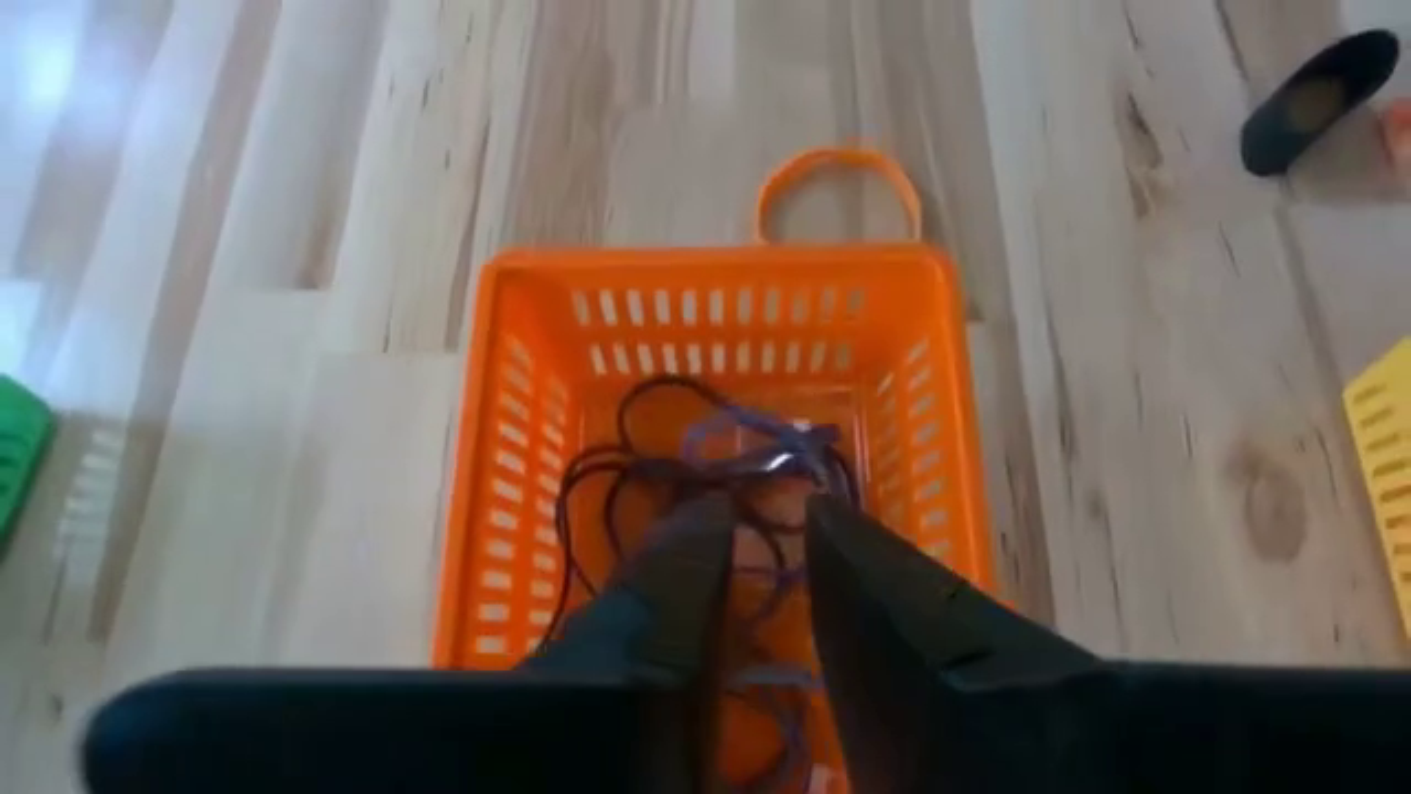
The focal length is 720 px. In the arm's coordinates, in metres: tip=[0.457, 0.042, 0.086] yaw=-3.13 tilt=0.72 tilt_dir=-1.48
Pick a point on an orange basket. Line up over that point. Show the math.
Orange basket: at (816, 329)
Where the gripper would land: (771, 593)
Offset right in the image ≈ 0.014 m
Offset up in the image ≈ 0.065 m
Image right, in the arm's axes = (cos(yaw), sin(yaw)) = (cos(-3.13), sin(-3.13)) = (-1.000, -0.012)
Image up, in the arm's axes = (-sin(yaw), cos(yaw)) = (0.012, -1.000)
Move = offset right × image right + offset up × image up = 0.014 × (-1.000, -0.012) + 0.065 × (0.012, -1.000) = (-0.013, -0.065) m
New position = tip + move = (0.457, 0.042) + (-0.013, -0.065) = (0.444, -0.023) m
Length of the move = √((-0.013)² + (-0.065)²) = 0.066 m
Already lined up (within 0.02 m)? 0.066 ≥ 0.02, so no
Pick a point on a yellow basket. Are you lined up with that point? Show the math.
Yellow basket: at (1379, 393)
Where the gripper would land: (771, 593)
Offset right in the image ≈ 0.167 m
Offset up in the image ≈ 0.050 m
Image right, in the arm's axes = (cos(yaw), sin(yaw)) = (cos(-3.13), sin(-3.13)) = (-1.000, -0.012)
Image up, in the arm's axes = (-sin(yaw), cos(yaw)) = (0.012, -1.000)
Move = offset right × image right + offset up × image up = 0.167 × (-1.000, -0.012) + 0.050 × (0.012, -1.000) = (-0.166, -0.052) m
New position = tip + move = (0.457, 0.042) + (-0.166, -0.052) = (0.291, -0.010) m
Length of the move = √((-0.166)² + (-0.052)²) = 0.174 m
Lined up (within 0.02 m)? 0.174 ≥ 0.02, so no
